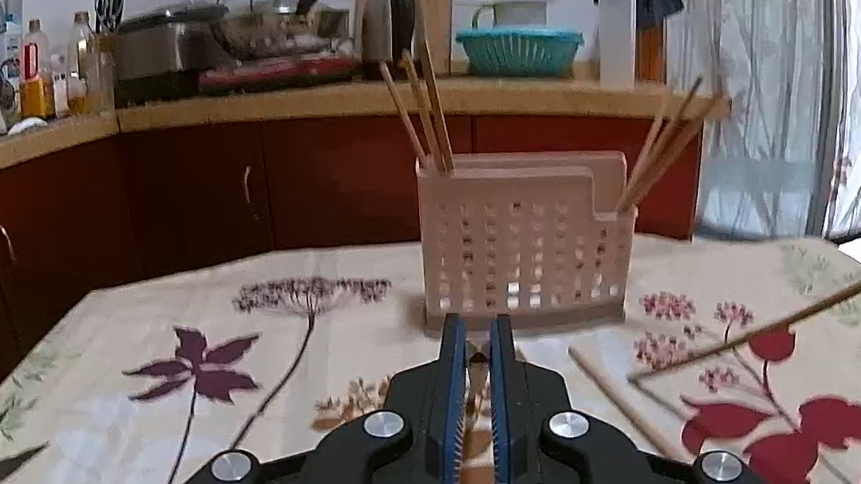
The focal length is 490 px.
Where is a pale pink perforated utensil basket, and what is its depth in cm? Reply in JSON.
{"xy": [528, 239], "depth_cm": 39.1}
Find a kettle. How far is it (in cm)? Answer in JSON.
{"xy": [392, 14], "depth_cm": 97.1}
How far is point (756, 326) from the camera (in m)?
0.40
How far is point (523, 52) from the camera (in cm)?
100.1
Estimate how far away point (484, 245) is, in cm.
38.9
